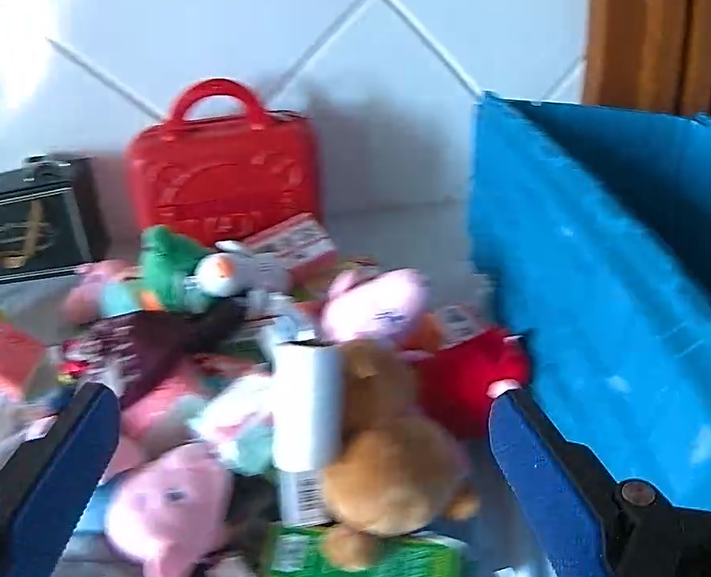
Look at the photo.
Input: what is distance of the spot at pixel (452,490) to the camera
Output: Close to 41 cm.
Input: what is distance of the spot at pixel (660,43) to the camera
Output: Close to 80 cm.
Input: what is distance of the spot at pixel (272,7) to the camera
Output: Close to 72 cm.
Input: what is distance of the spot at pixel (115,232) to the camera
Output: Close to 88 cm.
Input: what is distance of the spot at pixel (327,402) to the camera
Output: Close to 38 cm.
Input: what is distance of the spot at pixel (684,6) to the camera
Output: Close to 75 cm.
